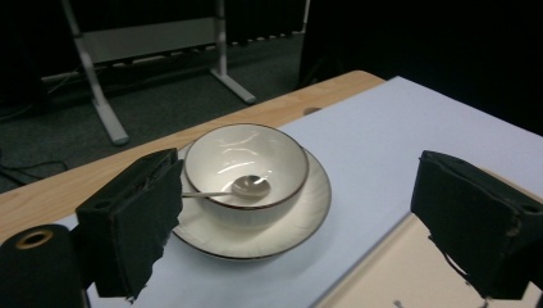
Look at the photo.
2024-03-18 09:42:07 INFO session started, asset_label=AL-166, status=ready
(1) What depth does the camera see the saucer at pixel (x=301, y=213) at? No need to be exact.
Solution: ~0.3 m
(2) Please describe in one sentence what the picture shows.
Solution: The picture shows a white bowl with a dark rim and a metal spoon in it, resting on a matching saucer on a pale sheet over a wooden table, with two black gripper fingers in the foreground.
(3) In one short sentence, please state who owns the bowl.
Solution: The owner of the bowl cannot be determined from the photo.
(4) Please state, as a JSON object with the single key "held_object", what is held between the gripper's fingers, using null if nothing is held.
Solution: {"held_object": null}
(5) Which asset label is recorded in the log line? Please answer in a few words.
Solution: Asset label AL-166.
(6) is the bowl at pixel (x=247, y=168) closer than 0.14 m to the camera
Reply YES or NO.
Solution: NO
